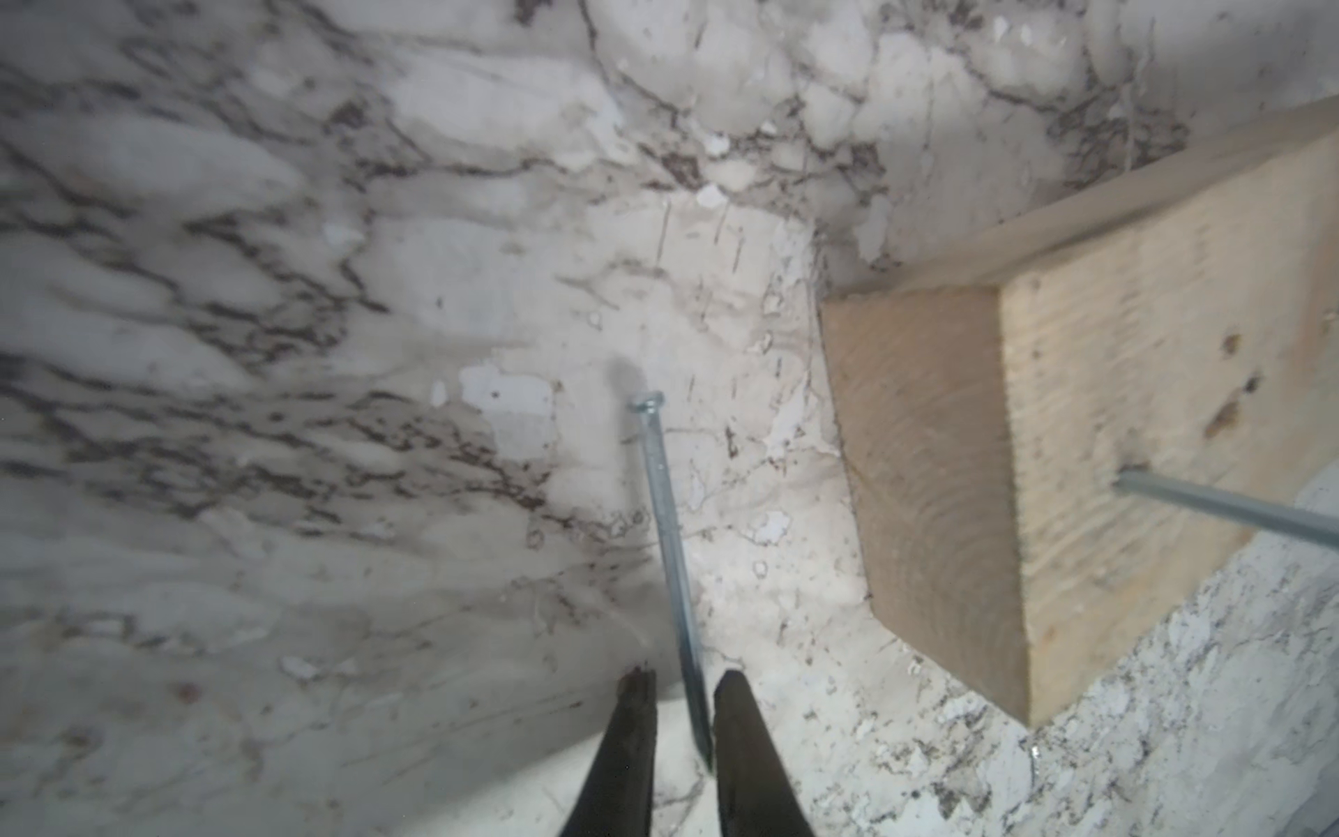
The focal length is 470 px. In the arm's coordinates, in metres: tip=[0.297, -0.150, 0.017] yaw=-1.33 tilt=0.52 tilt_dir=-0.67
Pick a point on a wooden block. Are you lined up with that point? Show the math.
Wooden block: pixel (1127, 329)
Going straight down, the gripper lands at: (673, 686)
Offset right in the image: about 0.064 m
Offset up in the image: about 0.068 m
Image right, in the arm's axes = (cos(yaw), sin(yaw)) = (cos(-1.33), sin(-1.33)) = (0.238, -0.971)
Image up, in the arm's axes = (-sin(yaw), cos(yaw)) = (0.971, 0.238)
Move = offset right * image right + offset up * image up = 0.064 * (0.238, -0.971) + 0.068 * (0.971, 0.238) = (0.081, -0.046) m
Target = tip + move = (0.297, -0.150) + (0.081, -0.046) = (0.378, -0.196) m
Distance to move = sqrt(0.081^2 + (-0.046)^2) = 0.093 m
Lined up (within 0.02 m)? 0.093 >= 0.02, so no
